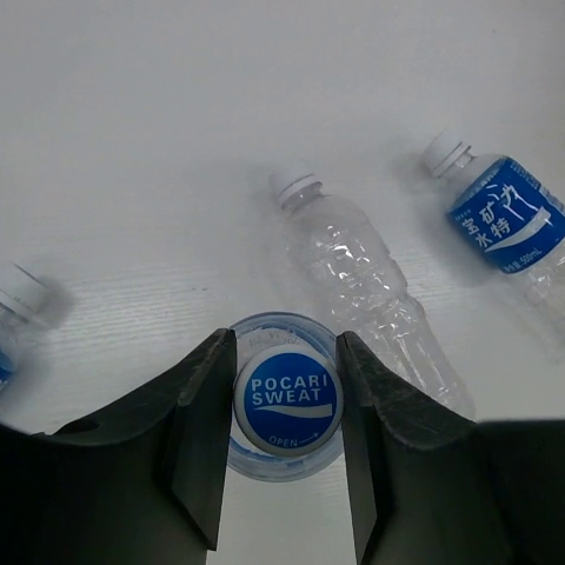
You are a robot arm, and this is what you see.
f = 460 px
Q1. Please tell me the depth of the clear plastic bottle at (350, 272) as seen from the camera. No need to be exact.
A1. 34 cm

